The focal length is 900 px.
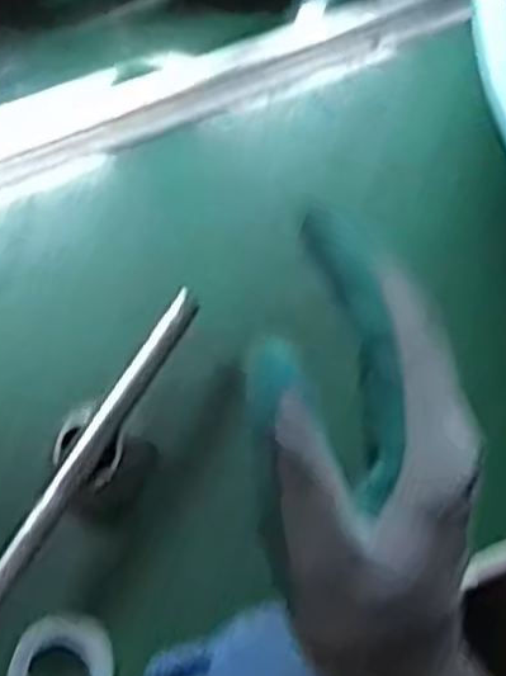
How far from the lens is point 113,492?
56.8 cm

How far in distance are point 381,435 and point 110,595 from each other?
31.2cm

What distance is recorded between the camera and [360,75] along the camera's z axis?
0.62 meters

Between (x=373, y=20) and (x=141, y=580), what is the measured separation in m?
0.40

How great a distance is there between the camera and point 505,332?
63.7 cm

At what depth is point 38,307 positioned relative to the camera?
1.949 ft

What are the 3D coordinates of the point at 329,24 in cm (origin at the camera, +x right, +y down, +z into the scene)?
(5.6, -22.8, 62.9)

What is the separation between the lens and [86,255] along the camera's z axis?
60.2 centimetres

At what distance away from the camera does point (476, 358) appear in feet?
2.10

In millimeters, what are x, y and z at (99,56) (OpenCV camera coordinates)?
(-118, -214, 654)

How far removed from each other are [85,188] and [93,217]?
22mm

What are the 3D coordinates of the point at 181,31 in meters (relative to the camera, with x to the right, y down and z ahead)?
(-0.053, -0.231, 0.646)

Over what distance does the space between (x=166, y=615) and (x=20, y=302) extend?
21.0 centimetres

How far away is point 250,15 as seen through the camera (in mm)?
640

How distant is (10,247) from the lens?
1.960 ft

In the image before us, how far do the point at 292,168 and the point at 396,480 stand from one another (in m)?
0.35

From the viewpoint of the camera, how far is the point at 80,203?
607 millimetres

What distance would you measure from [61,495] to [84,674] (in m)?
0.11
